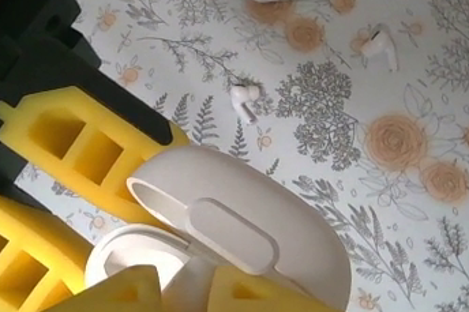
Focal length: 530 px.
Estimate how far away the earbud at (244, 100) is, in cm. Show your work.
Real span ~ 2.8 cm
Endpoints: (244, 86), (244, 123)
Span in the image = 123 - 86 = 37 px
Distance = focal length * real span / span in the image = 530 * 2.8 / 37 = 40.1 cm
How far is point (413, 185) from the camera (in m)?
0.366
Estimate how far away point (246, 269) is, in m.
0.095
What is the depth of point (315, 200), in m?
0.380
